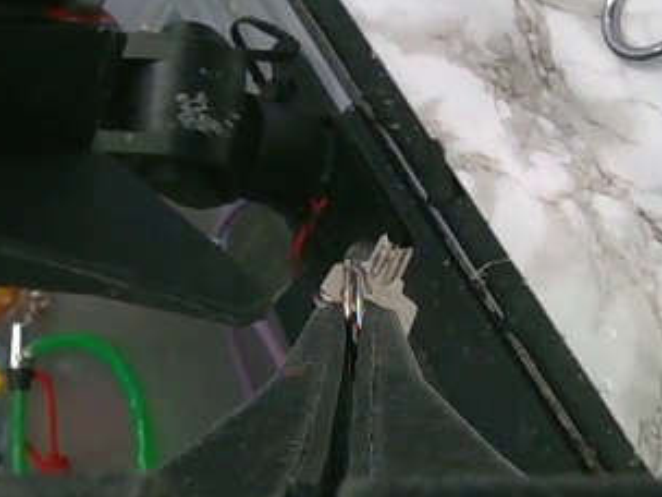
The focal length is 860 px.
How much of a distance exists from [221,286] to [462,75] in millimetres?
290

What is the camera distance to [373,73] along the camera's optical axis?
0.53 metres

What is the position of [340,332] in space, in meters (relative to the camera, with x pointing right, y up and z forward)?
(0.002, -0.012, 0.128)

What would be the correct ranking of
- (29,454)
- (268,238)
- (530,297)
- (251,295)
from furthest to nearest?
(29,454) > (268,238) > (530,297) > (251,295)

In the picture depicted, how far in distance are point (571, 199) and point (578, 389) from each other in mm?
90

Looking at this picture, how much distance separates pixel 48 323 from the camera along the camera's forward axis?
780mm

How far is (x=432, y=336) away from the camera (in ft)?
1.51

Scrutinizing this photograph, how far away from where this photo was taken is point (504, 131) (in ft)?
1.45

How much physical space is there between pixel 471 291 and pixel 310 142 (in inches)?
5.39

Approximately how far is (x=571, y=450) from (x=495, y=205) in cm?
12.7

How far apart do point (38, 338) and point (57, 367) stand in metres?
0.05

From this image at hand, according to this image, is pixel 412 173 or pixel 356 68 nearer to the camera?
pixel 412 173

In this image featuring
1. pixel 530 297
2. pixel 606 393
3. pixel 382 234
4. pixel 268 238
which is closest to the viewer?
pixel 606 393

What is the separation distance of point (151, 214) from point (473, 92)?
0.27m

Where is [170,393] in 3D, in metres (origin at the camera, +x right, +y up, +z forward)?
(-0.113, -0.103, 0.624)

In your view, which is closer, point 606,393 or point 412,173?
point 606,393

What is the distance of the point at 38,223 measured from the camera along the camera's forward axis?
0.21 meters

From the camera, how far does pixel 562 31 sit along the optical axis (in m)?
0.42

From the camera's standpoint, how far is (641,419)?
1.189ft

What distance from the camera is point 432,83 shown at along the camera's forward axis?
0.49 m

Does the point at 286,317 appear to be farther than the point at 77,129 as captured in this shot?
Yes

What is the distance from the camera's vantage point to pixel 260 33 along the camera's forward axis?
2.029 feet

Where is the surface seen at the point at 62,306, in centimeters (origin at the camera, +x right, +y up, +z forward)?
(-23.3, -5.0, 76.6)
